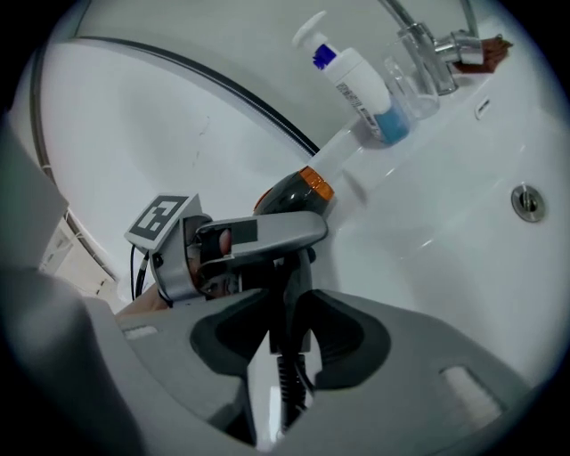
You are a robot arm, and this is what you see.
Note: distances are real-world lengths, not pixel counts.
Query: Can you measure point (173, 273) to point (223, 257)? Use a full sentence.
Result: The actual distance between point (173, 273) and point (223, 257) is close to 1.5 inches.
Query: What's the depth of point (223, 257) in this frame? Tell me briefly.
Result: The distance between the lens and point (223, 257) is 4.0 inches.
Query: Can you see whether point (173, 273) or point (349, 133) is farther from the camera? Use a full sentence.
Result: Of the pair point (173, 273) and point (349, 133), the one farther out is point (349, 133).
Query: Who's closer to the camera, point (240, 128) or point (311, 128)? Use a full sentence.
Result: Comparing how far point (240, 128) and point (311, 128) are from the camera, the nearer is point (240, 128).
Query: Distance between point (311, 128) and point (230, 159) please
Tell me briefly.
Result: The distance from point (311, 128) to point (230, 159) is 9.7 inches.
